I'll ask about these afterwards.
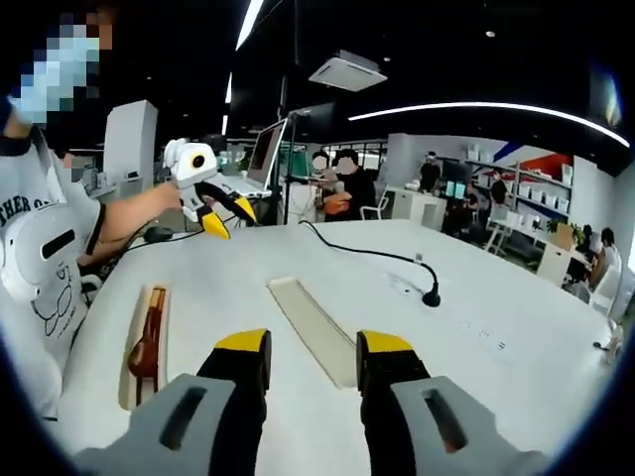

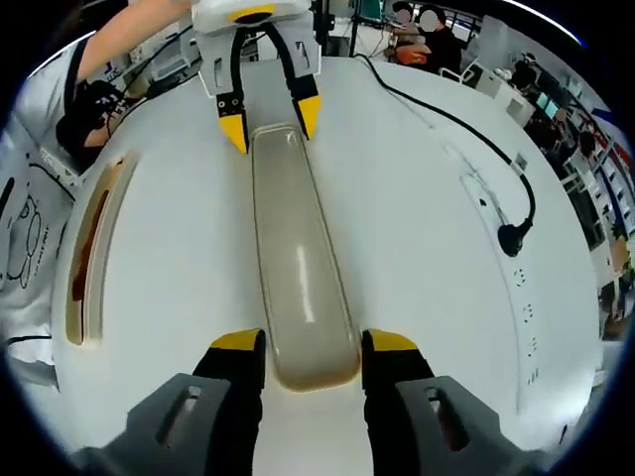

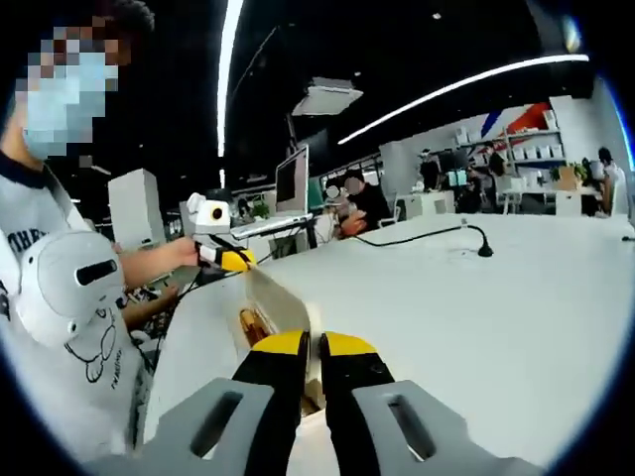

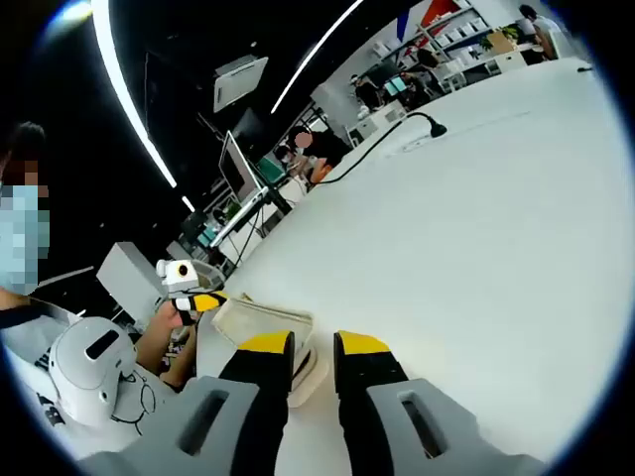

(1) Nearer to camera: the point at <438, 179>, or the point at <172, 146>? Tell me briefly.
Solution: The point at <438, 179>, I think.
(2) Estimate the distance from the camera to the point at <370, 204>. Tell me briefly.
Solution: It's 304mm away.
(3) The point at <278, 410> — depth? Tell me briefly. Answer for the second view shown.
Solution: Close to 98mm.
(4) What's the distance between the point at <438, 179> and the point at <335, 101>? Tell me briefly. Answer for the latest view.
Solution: About 5958mm.
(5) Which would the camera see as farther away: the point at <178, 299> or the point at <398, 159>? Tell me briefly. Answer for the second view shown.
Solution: It's the point at <398, 159>.
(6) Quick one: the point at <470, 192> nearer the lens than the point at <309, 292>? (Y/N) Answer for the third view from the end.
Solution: N.
